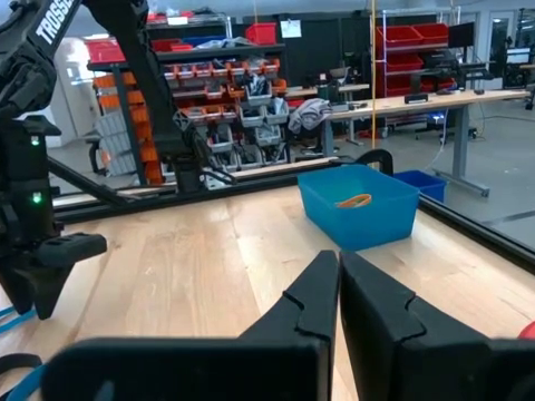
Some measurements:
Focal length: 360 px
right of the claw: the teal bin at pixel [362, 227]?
Yep.
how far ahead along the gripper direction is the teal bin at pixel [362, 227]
That'd be 13.3 inches.
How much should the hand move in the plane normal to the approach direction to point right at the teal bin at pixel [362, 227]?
You'd move 2.8 inches to the right and 5.6 inches down.
